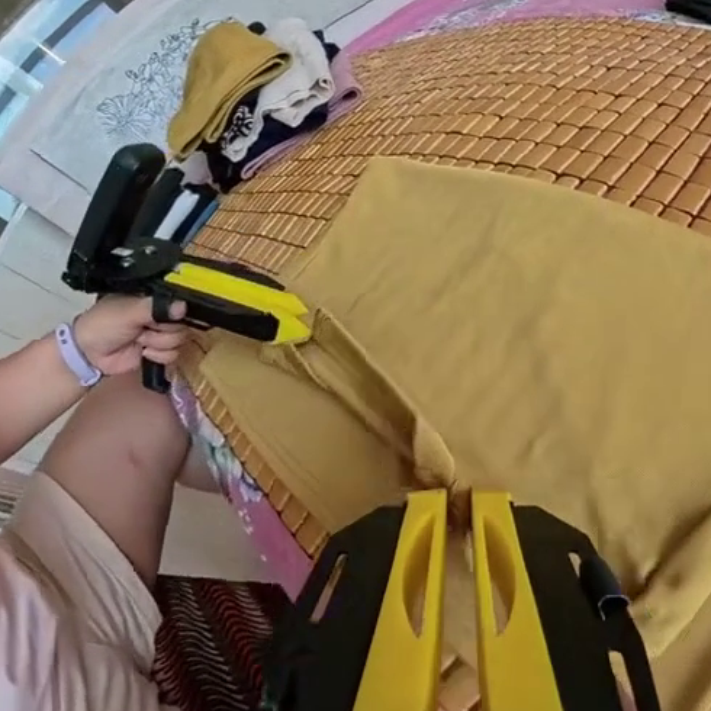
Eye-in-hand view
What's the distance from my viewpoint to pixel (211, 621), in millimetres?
about 418 millimetres
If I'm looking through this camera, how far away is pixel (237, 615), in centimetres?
about 44.7 centimetres
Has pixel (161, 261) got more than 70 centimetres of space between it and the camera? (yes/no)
no
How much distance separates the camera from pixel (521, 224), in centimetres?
about 28.9 centimetres
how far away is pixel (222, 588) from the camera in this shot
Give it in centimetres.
about 49.1 centimetres
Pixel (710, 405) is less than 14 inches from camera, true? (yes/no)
yes
